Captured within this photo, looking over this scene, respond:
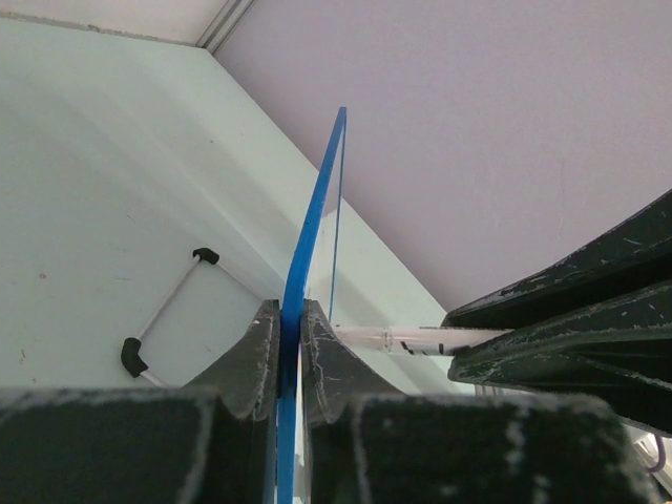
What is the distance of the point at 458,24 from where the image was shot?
2.392ft

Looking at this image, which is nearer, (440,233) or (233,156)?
(233,156)

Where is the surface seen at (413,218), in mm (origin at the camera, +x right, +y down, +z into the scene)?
(139, -61, 846)

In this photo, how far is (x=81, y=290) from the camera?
0.940 feet

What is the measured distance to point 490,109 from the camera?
2.498 feet

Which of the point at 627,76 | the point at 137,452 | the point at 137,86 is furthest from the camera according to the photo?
the point at 627,76

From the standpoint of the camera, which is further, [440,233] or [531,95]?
[440,233]

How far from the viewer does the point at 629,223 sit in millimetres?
149

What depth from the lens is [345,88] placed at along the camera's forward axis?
79.4cm

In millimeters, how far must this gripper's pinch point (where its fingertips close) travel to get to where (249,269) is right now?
312

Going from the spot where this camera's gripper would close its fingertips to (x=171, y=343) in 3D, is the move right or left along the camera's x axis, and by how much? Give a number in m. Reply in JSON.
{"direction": "left", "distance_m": 0.105}

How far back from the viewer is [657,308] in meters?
0.133

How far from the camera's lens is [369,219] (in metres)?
0.861

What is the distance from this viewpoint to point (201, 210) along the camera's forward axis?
452mm

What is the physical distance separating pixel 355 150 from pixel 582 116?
36.3 centimetres

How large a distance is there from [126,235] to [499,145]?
63.3 centimetres

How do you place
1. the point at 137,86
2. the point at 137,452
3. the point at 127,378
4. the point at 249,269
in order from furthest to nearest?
the point at 137,86
the point at 249,269
the point at 127,378
the point at 137,452

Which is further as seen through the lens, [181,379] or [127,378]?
[181,379]

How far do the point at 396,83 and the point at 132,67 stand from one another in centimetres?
42.9

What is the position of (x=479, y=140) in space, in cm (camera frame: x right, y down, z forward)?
(23.9, -18.8, 78.0)

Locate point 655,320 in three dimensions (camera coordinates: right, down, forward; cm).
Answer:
(8.8, 1.9, 13.2)

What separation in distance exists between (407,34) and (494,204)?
1.053 feet

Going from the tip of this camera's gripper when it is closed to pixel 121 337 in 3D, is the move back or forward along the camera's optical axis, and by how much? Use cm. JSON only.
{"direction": "forward", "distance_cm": 14.0}

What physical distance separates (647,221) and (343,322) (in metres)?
0.406

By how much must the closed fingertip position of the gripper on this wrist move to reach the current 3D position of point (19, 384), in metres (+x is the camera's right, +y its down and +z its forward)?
(-0.152, 0.051, 0.074)

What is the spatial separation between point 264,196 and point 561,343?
1.568 feet

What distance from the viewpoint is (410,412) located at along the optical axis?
0.034 metres
